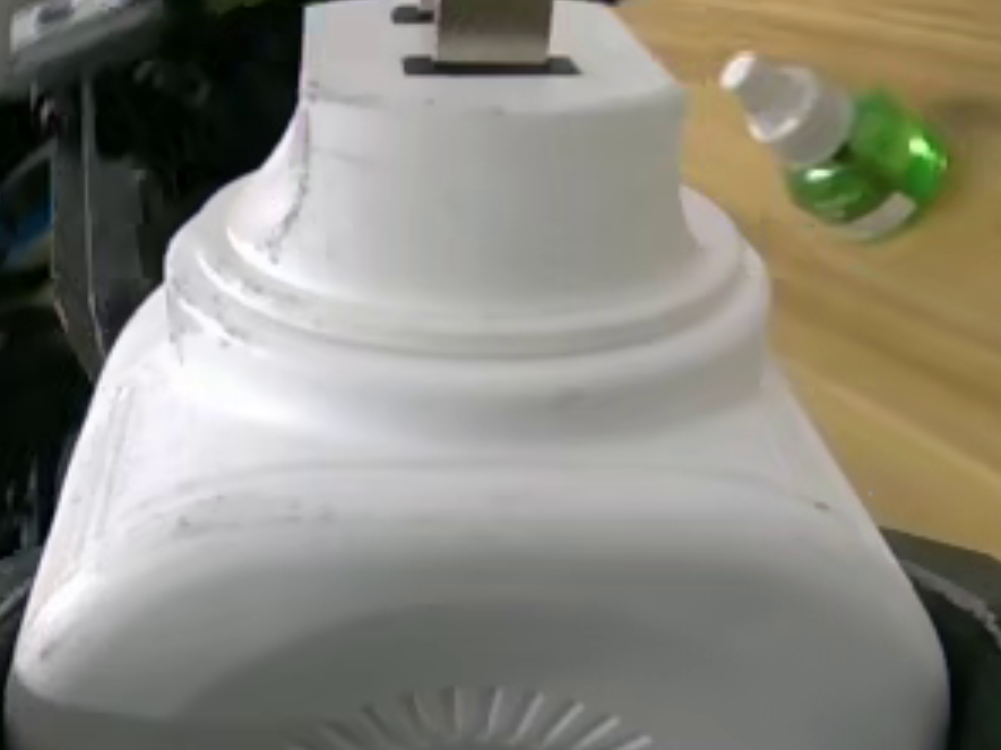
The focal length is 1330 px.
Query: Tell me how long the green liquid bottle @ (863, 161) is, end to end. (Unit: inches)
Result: Around 3.0 in, longest side.
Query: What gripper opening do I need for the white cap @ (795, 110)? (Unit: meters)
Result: Approximately 0.026 m.
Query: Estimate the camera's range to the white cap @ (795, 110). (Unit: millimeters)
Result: Roughly 413 mm.
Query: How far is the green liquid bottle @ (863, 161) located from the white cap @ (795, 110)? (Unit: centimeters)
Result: I get 2.8 cm.
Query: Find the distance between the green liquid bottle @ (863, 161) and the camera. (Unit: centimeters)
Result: I'd estimate 41.8 cm.
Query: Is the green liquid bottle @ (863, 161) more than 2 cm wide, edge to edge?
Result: Yes
